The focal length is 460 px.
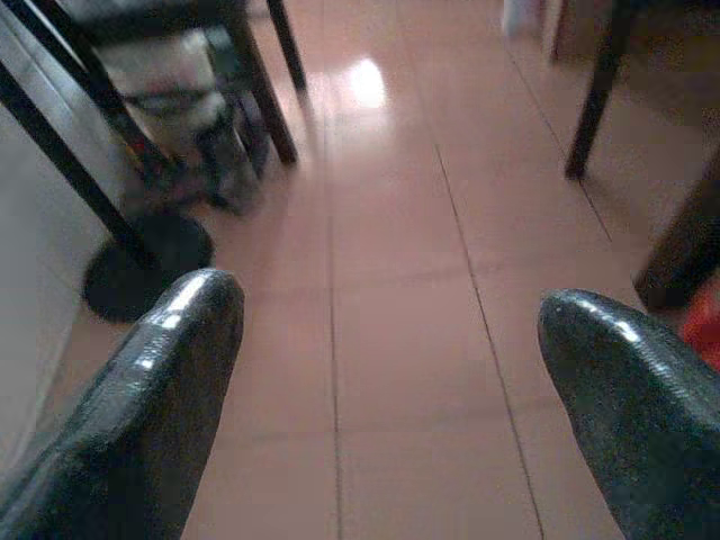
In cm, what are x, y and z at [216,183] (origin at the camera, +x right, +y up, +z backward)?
(-35.0, 19.9, -106.6)

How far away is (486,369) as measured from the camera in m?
0.826

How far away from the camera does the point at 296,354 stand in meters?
0.896

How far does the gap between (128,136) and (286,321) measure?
0.644 meters

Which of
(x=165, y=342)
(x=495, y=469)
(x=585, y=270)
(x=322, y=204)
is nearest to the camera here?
(x=165, y=342)

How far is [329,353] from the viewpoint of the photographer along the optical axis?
888 mm

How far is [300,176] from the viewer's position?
1.188 meters

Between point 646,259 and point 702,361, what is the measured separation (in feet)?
3.162

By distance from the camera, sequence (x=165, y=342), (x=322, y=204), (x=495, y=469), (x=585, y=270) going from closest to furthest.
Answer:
1. (x=165, y=342)
2. (x=495, y=469)
3. (x=585, y=270)
4. (x=322, y=204)

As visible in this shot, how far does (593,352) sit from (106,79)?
1228 mm

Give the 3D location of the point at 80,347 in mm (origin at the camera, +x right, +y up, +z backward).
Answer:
(-612, -168, -968)

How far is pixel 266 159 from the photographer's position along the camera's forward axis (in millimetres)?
1236

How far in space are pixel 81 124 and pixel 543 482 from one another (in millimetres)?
1267

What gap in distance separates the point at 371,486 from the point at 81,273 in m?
0.794

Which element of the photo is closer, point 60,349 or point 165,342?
point 165,342

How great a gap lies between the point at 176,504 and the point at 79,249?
3.776 ft

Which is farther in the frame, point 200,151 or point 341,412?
point 200,151

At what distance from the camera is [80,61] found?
3.236 ft

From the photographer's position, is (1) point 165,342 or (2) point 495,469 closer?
(1) point 165,342

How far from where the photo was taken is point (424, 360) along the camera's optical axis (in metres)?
0.853

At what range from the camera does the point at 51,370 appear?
2.966 feet

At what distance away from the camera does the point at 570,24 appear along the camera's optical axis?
1257 mm

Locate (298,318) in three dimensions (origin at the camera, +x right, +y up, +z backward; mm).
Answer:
(-138, -103, -936)
